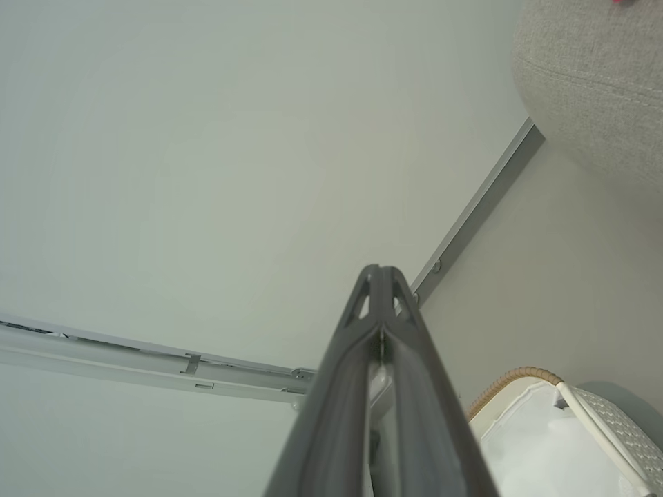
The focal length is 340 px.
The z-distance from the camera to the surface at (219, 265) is 71.6 centimetres.
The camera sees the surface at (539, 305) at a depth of 53.4 centimetres.
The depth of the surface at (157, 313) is 77.0 centimetres.
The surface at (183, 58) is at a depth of 51.0 centimetres.
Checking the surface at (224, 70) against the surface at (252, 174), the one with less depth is the surface at (224, 70).
